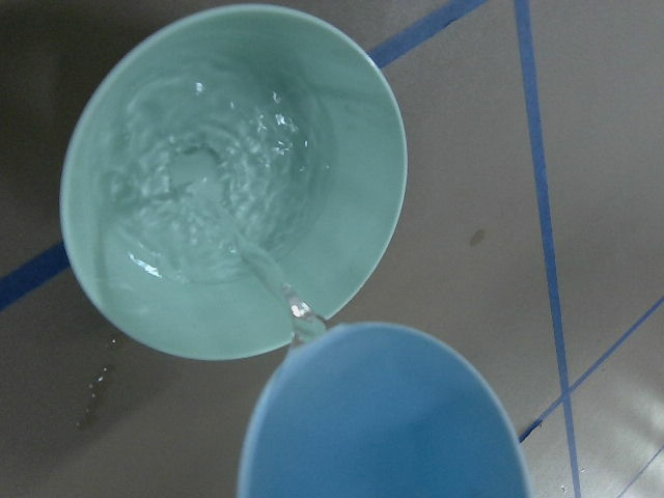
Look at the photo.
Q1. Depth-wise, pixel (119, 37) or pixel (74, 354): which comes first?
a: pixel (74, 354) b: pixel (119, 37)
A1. b: pixel (119, 37)

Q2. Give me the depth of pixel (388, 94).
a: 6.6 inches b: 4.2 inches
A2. a: 6.6 inches

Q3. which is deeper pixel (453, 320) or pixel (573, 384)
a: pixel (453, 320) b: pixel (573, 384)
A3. b: pixel (573, 384)

